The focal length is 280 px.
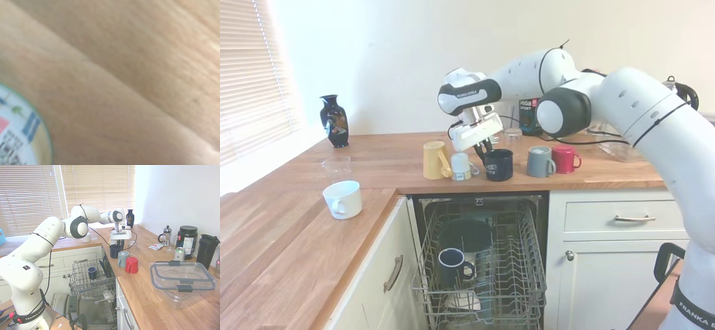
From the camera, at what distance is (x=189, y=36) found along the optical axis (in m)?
0.14

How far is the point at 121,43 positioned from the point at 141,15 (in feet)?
0.06

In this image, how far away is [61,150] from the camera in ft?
0.47

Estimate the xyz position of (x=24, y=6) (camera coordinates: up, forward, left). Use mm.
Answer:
(34, 128, 38)

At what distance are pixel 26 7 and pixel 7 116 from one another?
1.94 inches

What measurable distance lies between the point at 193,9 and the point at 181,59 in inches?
1.03

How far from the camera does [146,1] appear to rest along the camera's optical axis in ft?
0.45

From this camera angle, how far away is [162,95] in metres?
0.15

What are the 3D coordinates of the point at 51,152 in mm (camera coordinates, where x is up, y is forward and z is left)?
(-34, 139, 28)

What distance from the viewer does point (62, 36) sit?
0.437 ft

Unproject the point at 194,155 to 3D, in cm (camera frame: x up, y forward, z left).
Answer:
(-4.2, 15.9, -4.8)

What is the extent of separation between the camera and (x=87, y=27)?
134 millimetres

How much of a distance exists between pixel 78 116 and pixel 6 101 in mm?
36

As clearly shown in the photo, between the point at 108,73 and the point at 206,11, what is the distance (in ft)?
0.20

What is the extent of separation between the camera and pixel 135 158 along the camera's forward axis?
0.15 metres

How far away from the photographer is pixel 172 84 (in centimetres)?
14.8

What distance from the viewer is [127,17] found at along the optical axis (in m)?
0.14

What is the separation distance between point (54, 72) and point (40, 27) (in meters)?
0.02
